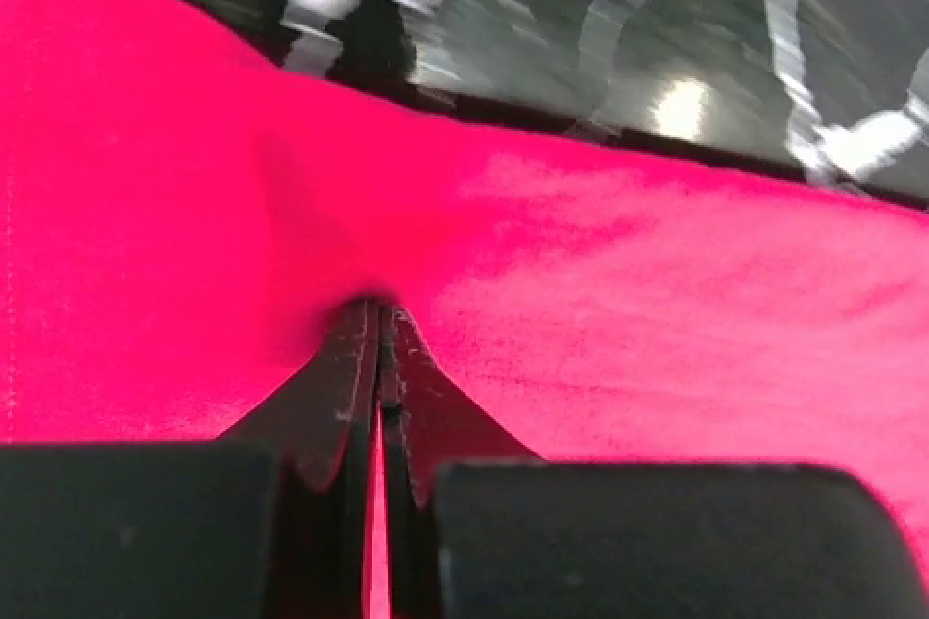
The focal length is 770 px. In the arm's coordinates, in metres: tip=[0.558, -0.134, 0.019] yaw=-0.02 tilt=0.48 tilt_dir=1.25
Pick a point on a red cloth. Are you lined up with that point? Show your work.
Red cloth: at (134, 212)
Going straight down, the gripper lands at: (381, 319)
Error right in the picture ≈ -0.043 m
Error up in the picture ≈ 0.026 m
Picture right, in the arm's axes = (cos(yaw), sin(yaw)) = (cos(-0.02), sin(-0.02)) = (1.000, -0.020)
Picture up, in the arm's axes = (-sin(yaw), cos(yaw)) = (0.020, 1.000)
Move = error right · picture right + error up · picture up = -0.043 · (1.000, -0.020) + 0.026 · (0.020, 1.000) = (-0.042, 0.027) m
Goal = tip + move = (0.558, -0.134) + (-0.042, 0.027) = (0.516, -0.107) m
Length of the move = √((-0.042)² + 0.027²) = 0.050 m
Lined up (within 0.02 m)? 0.050 ≥ 0.02, so no
